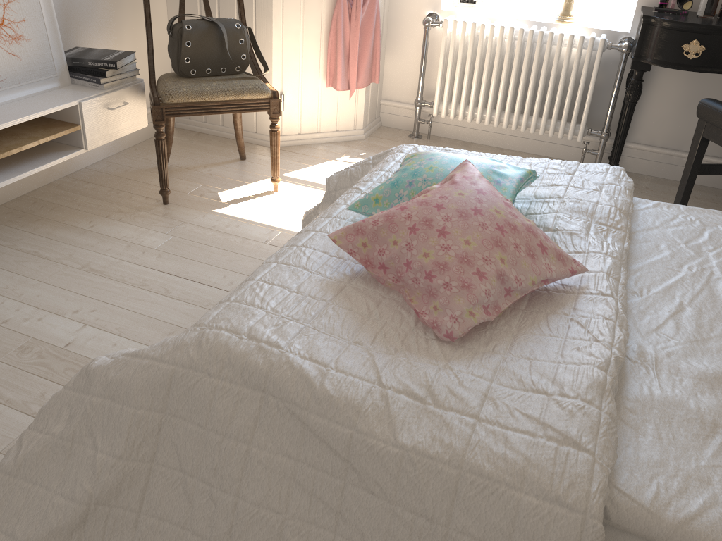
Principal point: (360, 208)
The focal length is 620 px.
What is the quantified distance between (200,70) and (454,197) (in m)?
1.66

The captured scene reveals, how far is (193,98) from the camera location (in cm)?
245

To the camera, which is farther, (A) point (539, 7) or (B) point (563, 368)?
(A) point (539, 7)

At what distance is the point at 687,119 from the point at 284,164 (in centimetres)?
200

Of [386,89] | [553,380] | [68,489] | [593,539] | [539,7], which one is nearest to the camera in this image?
[593,539]

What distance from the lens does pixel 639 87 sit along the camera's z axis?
9.19ft

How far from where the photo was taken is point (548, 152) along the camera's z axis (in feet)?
11.1

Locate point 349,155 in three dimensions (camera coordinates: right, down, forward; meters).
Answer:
(-0.06, -0.27, 3.22)

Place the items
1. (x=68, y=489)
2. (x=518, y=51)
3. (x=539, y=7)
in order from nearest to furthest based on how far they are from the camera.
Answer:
1. (x=68, y=489)
2. (x=518, y=51)
3. (x=539, y=7)

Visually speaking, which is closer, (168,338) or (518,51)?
(168,338)

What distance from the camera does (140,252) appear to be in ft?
7.29

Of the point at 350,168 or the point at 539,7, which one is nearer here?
the point at 350,168

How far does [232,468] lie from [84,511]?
10.1 inches

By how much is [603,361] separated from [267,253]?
58.7 inches

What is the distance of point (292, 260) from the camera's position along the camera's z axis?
1271mm

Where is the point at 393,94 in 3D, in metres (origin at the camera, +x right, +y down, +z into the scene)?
(0.19, -0.65, 3.60)

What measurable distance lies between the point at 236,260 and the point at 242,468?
1.30 meters

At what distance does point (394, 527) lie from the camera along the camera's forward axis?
871 millimetres

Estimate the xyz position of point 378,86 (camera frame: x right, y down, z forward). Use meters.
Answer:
(0.10, -0.69, 3.54)

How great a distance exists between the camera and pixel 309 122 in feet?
10.8

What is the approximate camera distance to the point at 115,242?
7.46ft

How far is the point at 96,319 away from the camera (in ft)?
6.11

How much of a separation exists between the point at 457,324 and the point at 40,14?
2085 millimetres
